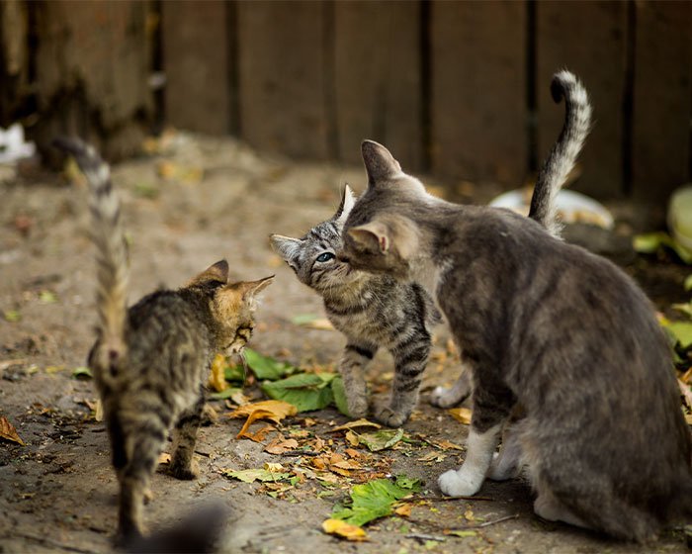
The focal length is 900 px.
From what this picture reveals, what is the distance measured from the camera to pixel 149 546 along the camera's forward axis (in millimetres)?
3496

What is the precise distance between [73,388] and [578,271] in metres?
3.02

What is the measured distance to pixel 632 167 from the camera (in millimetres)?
7688

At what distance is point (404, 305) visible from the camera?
504 centimetres

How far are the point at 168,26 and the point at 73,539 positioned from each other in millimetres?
5958

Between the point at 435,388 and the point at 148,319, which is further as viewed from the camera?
the point at 435,388

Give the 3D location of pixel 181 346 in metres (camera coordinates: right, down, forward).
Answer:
(-0.73, 0.31, 4.01)

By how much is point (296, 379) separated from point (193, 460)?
1.11 meters

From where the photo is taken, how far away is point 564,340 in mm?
3855

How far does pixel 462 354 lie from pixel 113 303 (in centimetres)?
157

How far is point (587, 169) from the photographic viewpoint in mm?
7859

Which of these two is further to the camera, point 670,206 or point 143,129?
point 143,129

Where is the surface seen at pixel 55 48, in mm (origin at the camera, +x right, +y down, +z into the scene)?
(-2475, -1944, 7691)

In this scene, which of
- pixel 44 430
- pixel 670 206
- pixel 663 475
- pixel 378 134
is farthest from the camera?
pixel 378 134

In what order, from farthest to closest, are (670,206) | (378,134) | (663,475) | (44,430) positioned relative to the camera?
(378,134) > (670,206) > (44,430) > (663,475)

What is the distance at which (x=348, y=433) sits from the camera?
4887mm

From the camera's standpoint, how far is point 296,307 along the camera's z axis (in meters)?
6.63

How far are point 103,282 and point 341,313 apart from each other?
1857mm

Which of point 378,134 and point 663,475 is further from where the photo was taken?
point 378,134

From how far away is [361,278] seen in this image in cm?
497

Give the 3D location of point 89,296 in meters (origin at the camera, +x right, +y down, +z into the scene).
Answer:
(-1.87, 0.14, 6.55)

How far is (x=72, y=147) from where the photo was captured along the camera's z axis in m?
3.34

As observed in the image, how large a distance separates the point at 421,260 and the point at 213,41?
5072 mm
